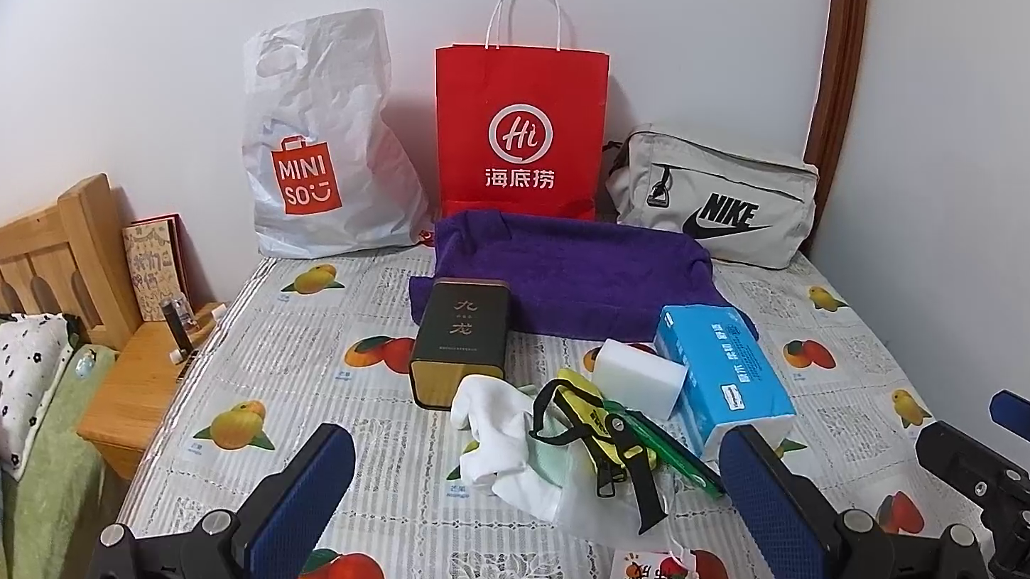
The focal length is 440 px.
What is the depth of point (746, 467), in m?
0.092
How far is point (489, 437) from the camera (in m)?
0.287
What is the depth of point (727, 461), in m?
0.102
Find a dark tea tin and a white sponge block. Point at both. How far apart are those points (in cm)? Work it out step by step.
Dark tea tin: pixel (461, 350), depth ≈ 35.3 cm
White sponge block: pixel (638, 379), depth ≈ 37.0 cm
Offset across the image ≈ 15.3 cm
Depth offset = 37.0 - 35.3 = 1.7 cm
Total distance = √(offset across the image² + depth offset²) = √(15.3² + 1.7²) = 15.4 cm
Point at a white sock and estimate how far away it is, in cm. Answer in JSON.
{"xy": [496, 442], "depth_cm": 28.4}
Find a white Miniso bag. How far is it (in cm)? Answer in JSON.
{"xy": [319, 144], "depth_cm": 44.1}
